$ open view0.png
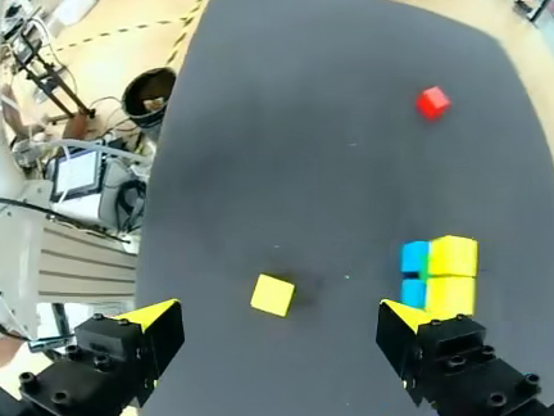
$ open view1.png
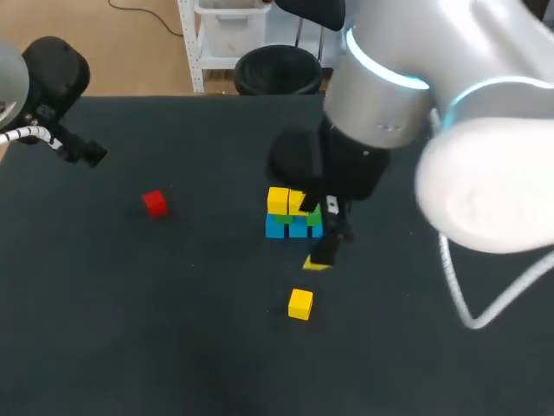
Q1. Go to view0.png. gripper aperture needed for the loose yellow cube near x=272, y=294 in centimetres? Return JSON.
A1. {"estimate_cm": 3.3}

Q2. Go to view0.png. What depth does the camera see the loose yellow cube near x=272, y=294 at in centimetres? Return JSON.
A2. {"estimate_cm": 23.0}

